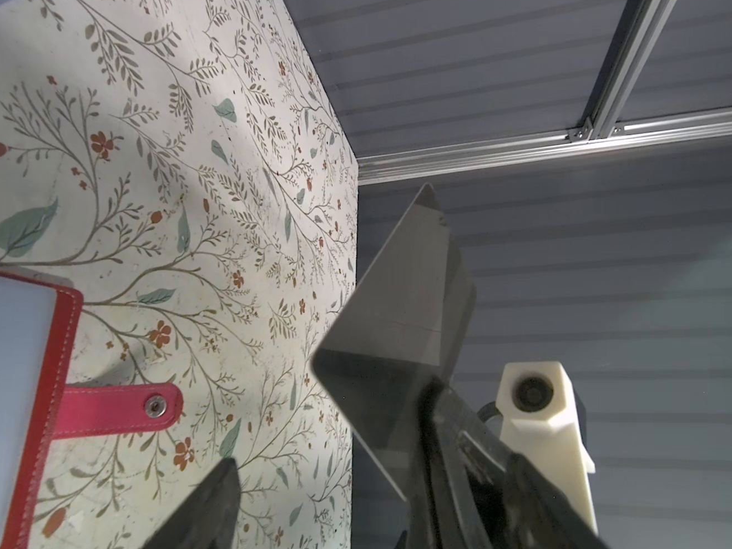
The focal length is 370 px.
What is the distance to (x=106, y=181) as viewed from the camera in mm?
204

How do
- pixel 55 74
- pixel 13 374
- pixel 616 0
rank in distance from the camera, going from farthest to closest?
pixel 616 0 → pixel 55 74 → pixel 13 374

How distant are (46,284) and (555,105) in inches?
28.12

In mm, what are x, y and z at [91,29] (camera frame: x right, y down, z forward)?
(-148, -123, 199)

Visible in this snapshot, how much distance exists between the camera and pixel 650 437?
1.767ft

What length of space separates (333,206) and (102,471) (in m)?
0.425

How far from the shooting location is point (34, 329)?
162 mm

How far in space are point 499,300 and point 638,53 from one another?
386 mm

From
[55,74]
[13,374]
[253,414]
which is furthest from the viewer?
[253,414]

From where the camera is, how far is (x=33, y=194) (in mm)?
169

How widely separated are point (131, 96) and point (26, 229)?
0.324 feet

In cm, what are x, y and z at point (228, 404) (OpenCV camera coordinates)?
(-10.7, 9.4, 29.5)

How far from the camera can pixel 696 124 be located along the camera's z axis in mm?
632

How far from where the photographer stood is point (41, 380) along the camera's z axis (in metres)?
0.161

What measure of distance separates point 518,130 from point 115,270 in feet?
2.258

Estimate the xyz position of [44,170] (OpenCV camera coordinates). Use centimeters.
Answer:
(-14.9, -4.5, 17.3)

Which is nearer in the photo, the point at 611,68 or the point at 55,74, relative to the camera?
the point at 55,74

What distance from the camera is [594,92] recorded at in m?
0.606

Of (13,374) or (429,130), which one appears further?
(429,130)

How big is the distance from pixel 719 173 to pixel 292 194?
0.707 meters

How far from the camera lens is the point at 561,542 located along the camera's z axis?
0.221 ft

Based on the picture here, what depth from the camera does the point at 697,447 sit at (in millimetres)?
522
